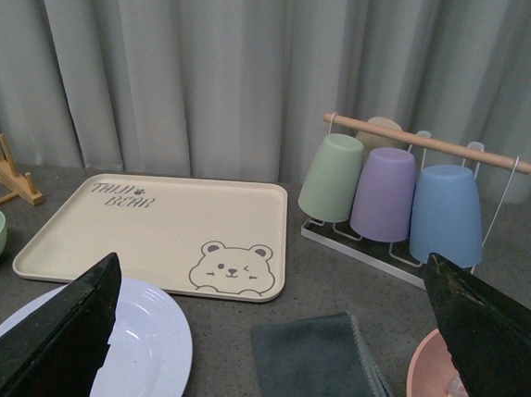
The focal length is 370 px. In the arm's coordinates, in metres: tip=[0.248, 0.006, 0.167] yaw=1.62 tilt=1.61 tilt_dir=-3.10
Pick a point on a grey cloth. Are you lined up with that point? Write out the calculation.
Grey cloth: at (314, 356)
Spot straight below the gripper: below the image
Offset right in the image ≈ 0.068 m
Offset up in the image ≈ 0.179 m
Image right, in the arm's axes = (cos(yaw), sin(yaw)) = (cos(1.62), sin(1.62)) = (-0.049, 0.999)
Image up, in the arm's axes = (-sin(yaw), cos(yaw)) = (-0.999, -0.049)
Move = offset right × image right + offset up × image up = 0.068 × (-0.049, 0.999) + 0.179 × (-0.999, -0.049) = (-0.182, 0.059) m
New position = tip + move = (0.248, 0.006) + (-0.182, 0.059) = (0.066, 0.065) m
Length of the move = √((-0.182)² + 0.059²) = 0.191 m
Lined up (within 0.02 m)? 0.191 ≥ 0.02, so no
